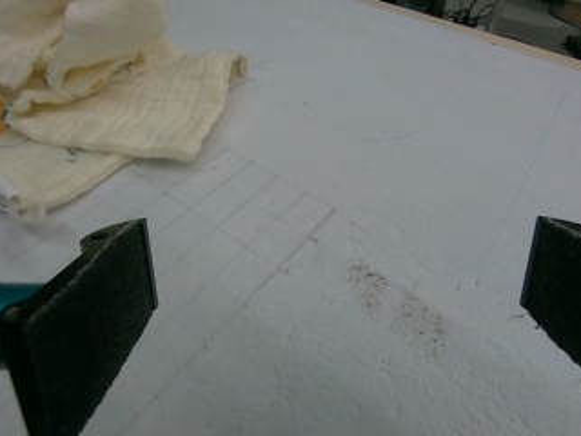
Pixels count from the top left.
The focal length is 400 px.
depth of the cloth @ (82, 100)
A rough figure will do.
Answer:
The cloth @ (82, 100) sits about 0.25 m away.
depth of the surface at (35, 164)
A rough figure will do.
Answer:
The surface at (35, 164) sits about 0.22 m away.
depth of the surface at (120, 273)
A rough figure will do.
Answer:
The surface at (120, 273) sits about 0.08 m away.
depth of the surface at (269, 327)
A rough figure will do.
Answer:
The surface at (269, 327) sits about 0.16 m away.
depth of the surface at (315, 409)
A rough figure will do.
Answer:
The surface at (315, 409) sits about 0.14 m away.
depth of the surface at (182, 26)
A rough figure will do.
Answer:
The surface at (182, 26) sits about 0.35 m away.
